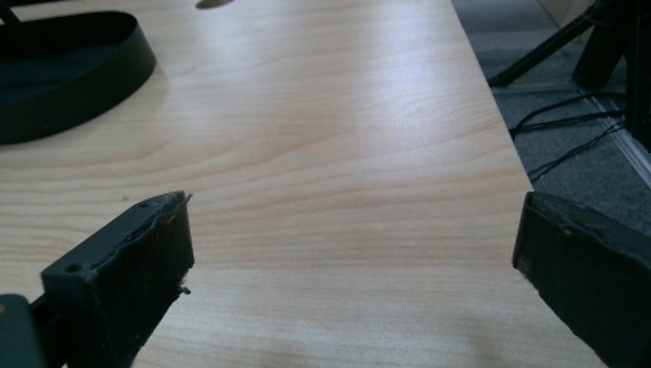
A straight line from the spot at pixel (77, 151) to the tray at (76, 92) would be 1.7 inches long.
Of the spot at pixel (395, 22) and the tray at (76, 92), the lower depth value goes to the tray at (76, 92).
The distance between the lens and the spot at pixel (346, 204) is 6.2 inches.
